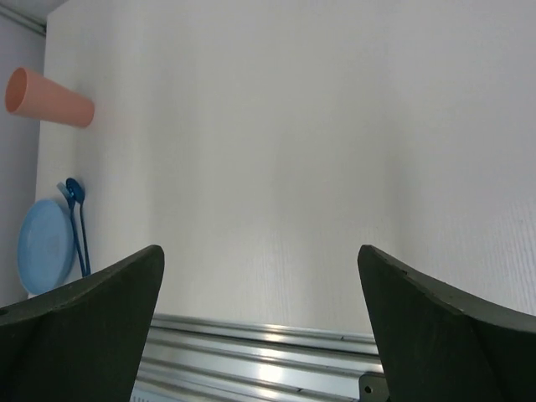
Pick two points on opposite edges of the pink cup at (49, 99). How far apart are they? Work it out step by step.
Actual size ≈ 7.0 cm
Edge pixels: (46, 120), (53, 82)
Size in the image = √((53 - 46)² + (120 - 82)²) = 39 px
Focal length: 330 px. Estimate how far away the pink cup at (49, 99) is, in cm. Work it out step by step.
Depth = focal length · actual size / size in the image = 330 · 7.0 / 39 = 59.2 cm
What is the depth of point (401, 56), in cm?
36.2
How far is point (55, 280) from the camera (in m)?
0.667
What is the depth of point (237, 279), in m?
0.444
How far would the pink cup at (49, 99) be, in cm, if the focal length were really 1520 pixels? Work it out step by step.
Depth = focal length · actual size / size in the image = 1520 · 7.0 / 39 = 272.8 cm
